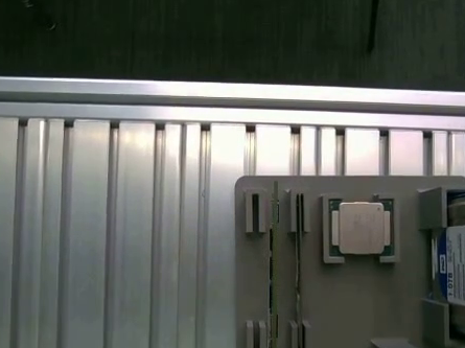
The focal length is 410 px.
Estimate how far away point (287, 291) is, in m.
0.35
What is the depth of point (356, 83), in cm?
122.5
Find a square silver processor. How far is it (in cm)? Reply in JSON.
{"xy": [364, 226], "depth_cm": 33.9}
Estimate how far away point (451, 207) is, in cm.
31.4
